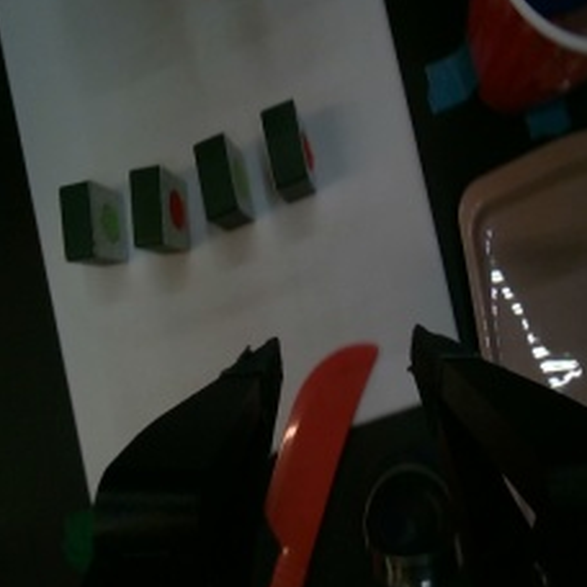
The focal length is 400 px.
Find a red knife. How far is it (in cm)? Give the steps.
Pixel: (325, 405)
Edge pixels: (273, 477), (327, 494)
Size in the image = sqrt((327 - 273)**2 + (494 - 477)**2) = 57 px
True size ~ 3.7 cm
Distance from the camera = focal length * true size / size in the image = 400 * 3.7 / 57 = 26.0 cm
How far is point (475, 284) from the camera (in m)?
0.25
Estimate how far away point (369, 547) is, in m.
0.23
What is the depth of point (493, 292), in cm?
25.4
